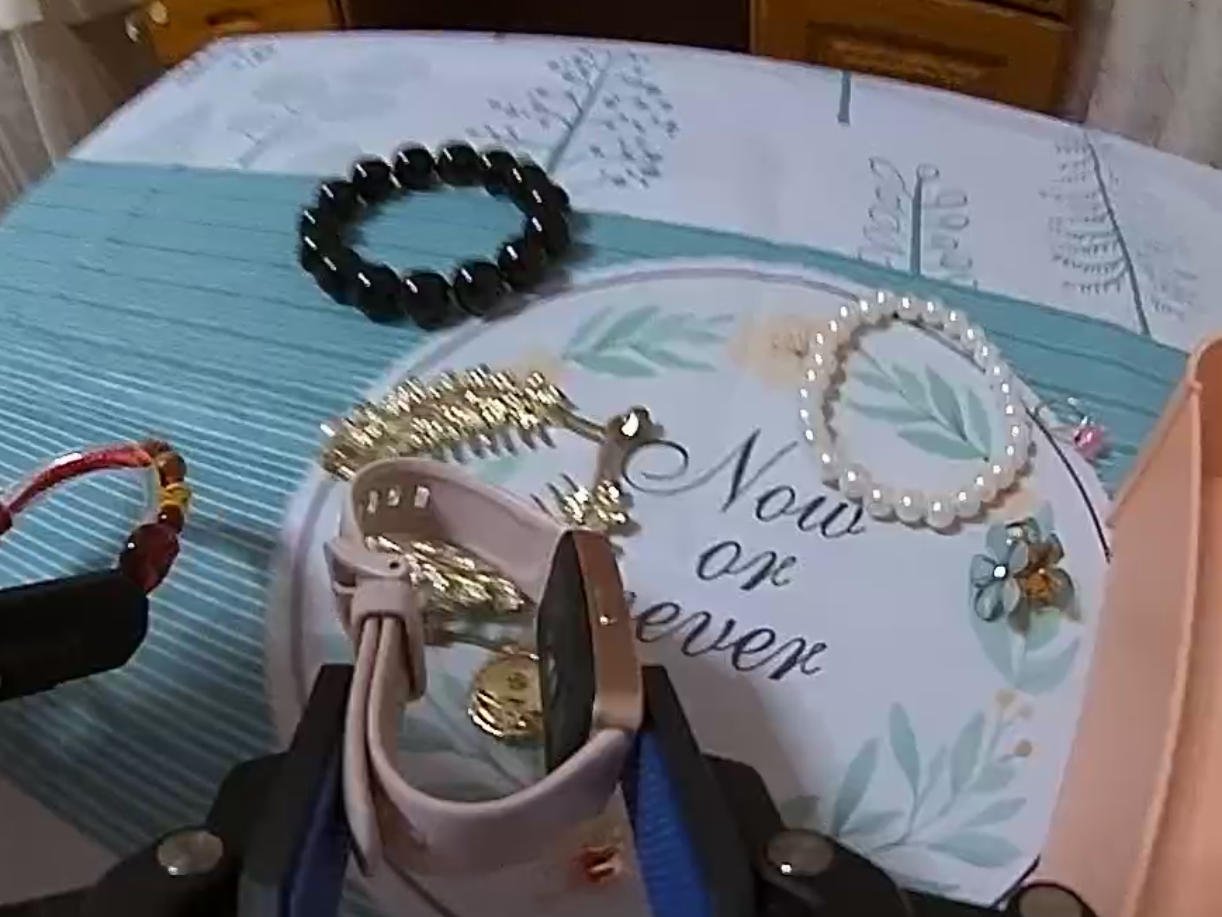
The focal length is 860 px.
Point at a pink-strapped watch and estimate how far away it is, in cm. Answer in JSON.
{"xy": [490, 678], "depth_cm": 17.4}
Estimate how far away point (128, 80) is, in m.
1.163
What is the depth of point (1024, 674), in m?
0.157
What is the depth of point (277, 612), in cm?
19.3
